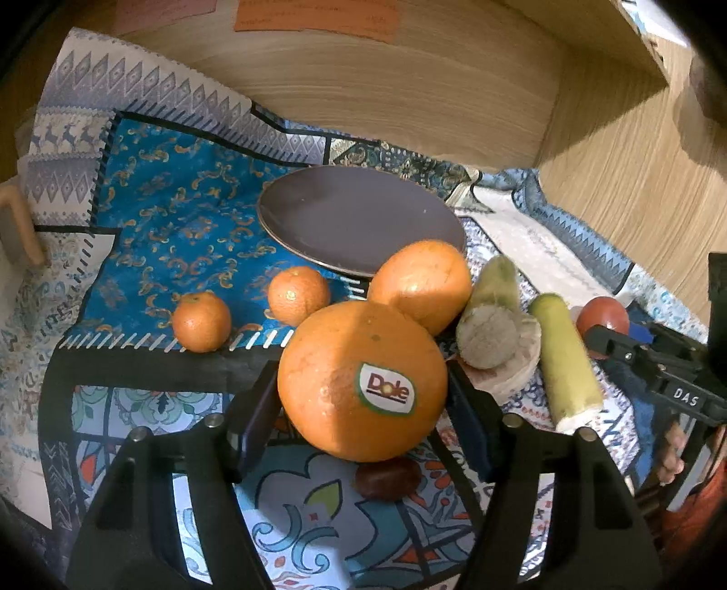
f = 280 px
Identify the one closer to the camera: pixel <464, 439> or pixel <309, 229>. Pixel <464, 439>.
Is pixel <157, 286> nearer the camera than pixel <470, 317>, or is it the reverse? Pixel <470, 317>.
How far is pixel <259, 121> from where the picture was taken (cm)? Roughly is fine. 25 centimeters.
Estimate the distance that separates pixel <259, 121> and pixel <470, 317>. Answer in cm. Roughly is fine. 29 centimeters.
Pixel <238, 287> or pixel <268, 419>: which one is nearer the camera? Pixel <268, 419>.
